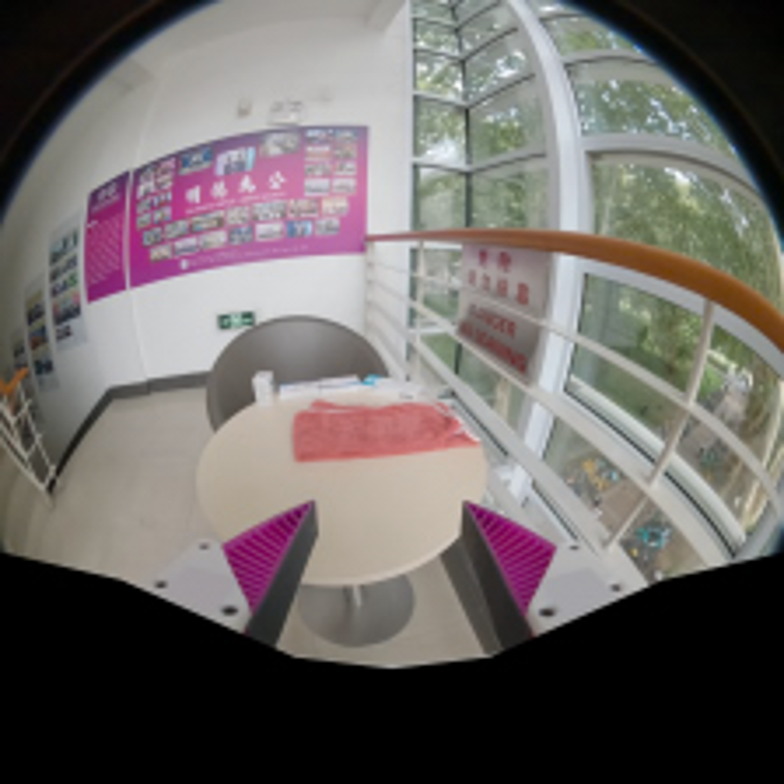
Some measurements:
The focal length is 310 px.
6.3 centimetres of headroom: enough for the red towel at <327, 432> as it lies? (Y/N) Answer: Y
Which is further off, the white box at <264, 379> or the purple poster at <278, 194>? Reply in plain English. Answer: It would be the purple poster.
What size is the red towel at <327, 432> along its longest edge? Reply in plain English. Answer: It comes to about 35.2 centimetres.
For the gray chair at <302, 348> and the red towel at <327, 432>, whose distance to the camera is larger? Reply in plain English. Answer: the gray chair
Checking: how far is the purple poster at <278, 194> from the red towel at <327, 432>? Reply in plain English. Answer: They're about 220.5 centimetres apart.
